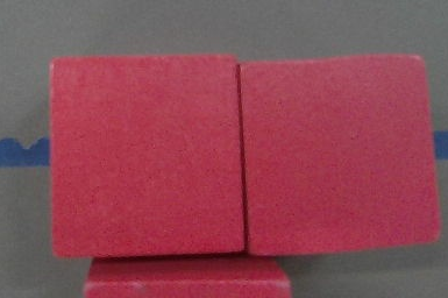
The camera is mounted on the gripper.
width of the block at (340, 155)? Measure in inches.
2
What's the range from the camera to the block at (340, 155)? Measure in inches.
6
